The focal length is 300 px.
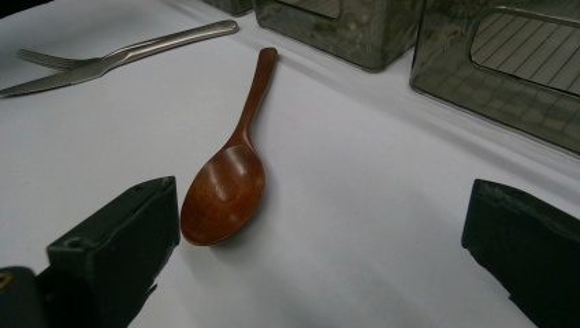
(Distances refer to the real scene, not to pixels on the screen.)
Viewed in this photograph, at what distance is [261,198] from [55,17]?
0.425 metres

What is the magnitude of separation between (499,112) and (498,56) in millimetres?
33

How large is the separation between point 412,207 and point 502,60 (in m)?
0.090

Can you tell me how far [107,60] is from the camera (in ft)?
0.916

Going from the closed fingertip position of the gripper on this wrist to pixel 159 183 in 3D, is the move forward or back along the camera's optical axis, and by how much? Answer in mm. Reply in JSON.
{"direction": "back", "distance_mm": 35}

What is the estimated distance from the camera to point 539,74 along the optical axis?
14.4 cm

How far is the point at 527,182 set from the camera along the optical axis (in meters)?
0.146

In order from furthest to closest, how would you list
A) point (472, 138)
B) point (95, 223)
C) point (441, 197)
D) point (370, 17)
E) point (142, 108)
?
point (142, 108) > point (370, 17) > point (472, 138) > point (441, 197) > point (95, 223)

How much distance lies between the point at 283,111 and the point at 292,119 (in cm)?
1.1

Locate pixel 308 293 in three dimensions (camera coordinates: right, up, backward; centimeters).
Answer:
(0.8, -5.5, -12.8)

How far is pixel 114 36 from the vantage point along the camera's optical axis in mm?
323

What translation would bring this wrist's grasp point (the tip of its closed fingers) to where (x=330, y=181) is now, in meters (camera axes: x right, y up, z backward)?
(0.014, -0.001, -0.051)

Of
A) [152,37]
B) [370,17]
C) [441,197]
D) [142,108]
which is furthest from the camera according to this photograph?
[152,37]

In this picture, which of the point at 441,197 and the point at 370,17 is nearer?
the point at 441,197

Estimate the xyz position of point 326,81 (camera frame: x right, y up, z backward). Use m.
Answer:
(0.028, 0.062, -0.221)

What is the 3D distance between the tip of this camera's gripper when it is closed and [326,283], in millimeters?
47

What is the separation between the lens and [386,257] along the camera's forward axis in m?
0.133

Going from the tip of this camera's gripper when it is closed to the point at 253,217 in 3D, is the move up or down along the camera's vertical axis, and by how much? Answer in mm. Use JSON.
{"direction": "down", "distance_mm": 20}

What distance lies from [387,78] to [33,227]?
0.245 meters

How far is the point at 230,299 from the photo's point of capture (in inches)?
5.13

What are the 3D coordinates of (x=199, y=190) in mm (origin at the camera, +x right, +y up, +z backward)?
(-48, -14, -158)

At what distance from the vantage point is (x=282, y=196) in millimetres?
162

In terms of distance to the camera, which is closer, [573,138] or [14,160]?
[573,138]

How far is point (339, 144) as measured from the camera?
0.589 ft

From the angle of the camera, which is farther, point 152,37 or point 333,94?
point 152,37

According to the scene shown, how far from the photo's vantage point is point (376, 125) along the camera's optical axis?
0.186m

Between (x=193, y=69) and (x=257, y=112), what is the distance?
9.1cm
